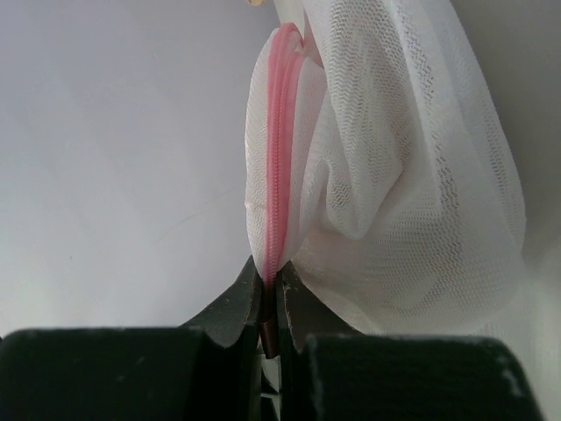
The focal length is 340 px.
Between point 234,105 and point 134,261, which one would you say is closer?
point 234,105

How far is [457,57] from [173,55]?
67.2 cm

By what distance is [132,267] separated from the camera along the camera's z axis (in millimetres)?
837

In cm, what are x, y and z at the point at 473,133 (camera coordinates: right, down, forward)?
(6.6, -2.7, 11.6)

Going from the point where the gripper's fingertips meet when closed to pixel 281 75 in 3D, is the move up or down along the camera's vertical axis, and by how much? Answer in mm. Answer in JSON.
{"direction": "up", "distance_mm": 73}

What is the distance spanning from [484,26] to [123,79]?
72.0 centimetres

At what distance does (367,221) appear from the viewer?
0.135 meters

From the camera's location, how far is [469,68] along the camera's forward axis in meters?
0.117

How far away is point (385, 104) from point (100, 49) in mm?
714

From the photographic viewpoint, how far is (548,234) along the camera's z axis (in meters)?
0.112

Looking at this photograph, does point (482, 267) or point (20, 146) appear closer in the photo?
point (482, 267)

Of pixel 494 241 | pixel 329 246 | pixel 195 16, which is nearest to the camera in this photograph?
pixel 494 241

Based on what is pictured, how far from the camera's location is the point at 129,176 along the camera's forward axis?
75.5cm

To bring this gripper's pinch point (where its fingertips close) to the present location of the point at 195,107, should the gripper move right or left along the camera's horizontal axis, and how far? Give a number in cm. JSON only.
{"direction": "left", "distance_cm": 17.2}

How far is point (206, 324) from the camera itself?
7.6 cm

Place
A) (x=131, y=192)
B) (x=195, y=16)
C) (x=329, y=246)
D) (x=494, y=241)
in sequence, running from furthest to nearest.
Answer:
(x=131, y=192) > (x=195, y=16) > (x=329, y=246) > (x=494, y=241)

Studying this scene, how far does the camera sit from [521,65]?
9.9cm

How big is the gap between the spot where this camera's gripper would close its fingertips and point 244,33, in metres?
0.643

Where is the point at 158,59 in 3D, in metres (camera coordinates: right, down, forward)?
(-0.242, -0.305, 0.675)

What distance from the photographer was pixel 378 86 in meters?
0.130

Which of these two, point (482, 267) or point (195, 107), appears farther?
point (195, 107)

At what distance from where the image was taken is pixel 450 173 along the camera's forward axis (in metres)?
0.118

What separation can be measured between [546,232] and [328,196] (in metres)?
0.074

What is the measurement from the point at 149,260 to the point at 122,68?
43.2 centimetres

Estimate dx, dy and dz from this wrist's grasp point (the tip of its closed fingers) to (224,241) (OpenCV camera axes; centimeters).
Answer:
(-13.1, 4.8, 68.2)

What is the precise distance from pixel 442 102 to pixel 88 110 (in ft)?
2.482

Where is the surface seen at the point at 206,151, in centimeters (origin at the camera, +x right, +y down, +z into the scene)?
(-16.1, -13.5, 74.8)
